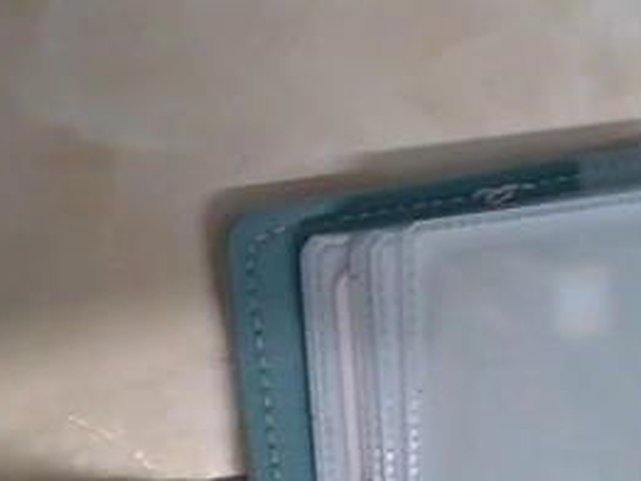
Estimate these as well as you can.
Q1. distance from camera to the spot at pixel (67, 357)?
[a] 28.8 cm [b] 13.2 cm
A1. [b]

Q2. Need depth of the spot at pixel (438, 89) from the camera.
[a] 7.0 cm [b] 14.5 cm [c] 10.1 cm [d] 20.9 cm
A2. [b]

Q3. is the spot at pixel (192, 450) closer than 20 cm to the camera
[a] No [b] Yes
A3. [b]

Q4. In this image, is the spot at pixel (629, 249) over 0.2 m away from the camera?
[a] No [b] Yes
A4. [a]

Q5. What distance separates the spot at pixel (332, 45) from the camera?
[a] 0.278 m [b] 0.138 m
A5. [b]

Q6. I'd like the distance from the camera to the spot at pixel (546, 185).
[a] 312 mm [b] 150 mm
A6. [b]

